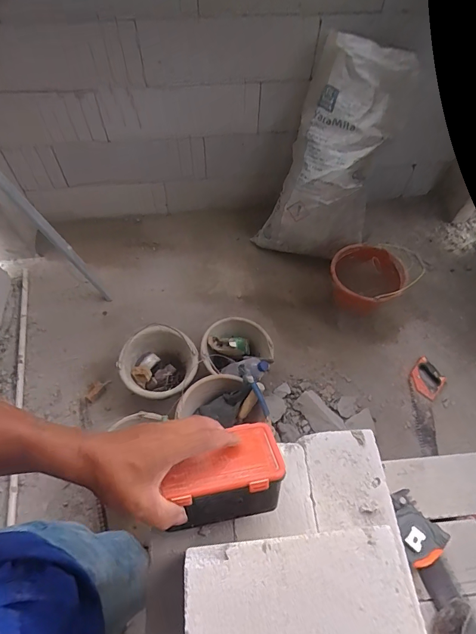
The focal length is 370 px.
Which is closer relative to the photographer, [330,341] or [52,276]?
[330,341]

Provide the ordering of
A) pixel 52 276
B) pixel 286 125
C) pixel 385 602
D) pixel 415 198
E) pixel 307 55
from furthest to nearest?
1. pixel 415 198
2. pixel 52 276
3. pixel 286 125
4. pixel 307 55
5. pixel 385 602

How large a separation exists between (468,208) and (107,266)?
1.669 m

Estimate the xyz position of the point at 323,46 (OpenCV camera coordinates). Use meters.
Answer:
(0.279, -0.891, 1.213)

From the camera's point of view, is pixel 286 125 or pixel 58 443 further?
pixel 286 125

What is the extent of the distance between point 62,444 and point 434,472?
0.622 m

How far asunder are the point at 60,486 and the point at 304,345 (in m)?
0.970

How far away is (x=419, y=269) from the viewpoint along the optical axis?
1365 mm

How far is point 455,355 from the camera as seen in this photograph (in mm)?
1432

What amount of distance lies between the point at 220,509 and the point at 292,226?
4.154ft

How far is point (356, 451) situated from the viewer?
48.7 centimetres

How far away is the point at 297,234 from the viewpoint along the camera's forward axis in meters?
1.518

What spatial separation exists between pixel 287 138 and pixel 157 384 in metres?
1.088

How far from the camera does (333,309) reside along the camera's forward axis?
1489 millimetres

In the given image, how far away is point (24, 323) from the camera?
1477 millimetres

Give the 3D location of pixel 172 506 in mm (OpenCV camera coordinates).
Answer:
(-64, 184, 359)

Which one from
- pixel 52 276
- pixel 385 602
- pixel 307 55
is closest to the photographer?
pixel 385 602

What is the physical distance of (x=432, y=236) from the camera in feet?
5.640

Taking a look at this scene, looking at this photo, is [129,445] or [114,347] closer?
[129,445]

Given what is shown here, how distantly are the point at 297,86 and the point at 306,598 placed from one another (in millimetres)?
1463

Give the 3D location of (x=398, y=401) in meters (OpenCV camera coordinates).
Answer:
(0.575, 0.305, 1.325)

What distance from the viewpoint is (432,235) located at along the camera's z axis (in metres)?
1.718

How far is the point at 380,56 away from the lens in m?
1.129
